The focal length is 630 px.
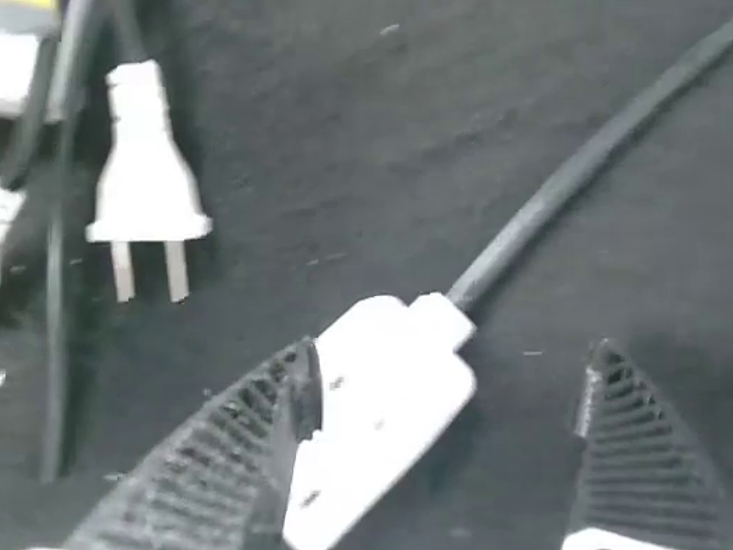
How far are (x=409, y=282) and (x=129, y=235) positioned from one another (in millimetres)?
64

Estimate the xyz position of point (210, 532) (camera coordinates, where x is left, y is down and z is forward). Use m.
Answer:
(0.020, 0.033, 0.083)

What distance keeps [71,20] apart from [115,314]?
0.067m

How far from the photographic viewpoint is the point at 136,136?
14.4 cm

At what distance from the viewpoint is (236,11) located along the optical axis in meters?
0.156

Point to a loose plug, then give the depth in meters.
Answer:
(145, 190), 0.142 meters

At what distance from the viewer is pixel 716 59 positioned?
0.460 feet

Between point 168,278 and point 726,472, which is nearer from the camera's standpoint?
point 726,472

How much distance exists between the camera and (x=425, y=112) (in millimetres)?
148

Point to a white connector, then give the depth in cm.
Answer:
[379,405], 12.9 cm

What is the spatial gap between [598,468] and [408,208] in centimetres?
7.3

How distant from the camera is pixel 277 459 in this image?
10.0 cm

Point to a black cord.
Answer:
(609, 136)

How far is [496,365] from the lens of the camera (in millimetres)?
141

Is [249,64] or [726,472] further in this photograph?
[249,64]

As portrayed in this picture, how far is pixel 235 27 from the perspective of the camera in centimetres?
15.6

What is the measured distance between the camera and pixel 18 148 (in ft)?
0.456

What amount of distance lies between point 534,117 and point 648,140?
0.084 ft

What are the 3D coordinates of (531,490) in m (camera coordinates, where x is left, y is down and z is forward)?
(-0.036, 0.047, 0.137)
